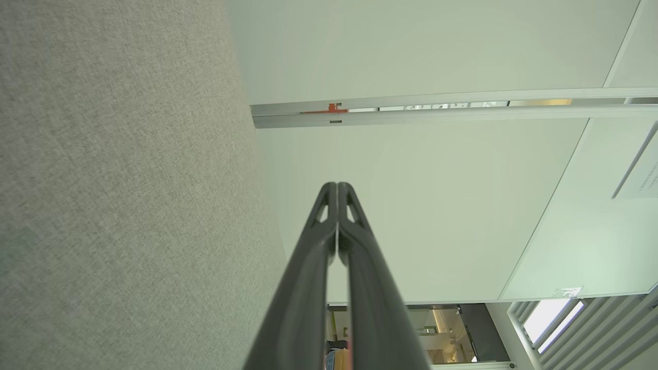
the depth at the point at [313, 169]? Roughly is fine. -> 0.84 m
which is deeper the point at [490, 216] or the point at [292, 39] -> the point at [490, 216]
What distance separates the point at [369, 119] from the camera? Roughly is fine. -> 0.73 m
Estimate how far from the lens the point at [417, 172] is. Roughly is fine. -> 0.83 m
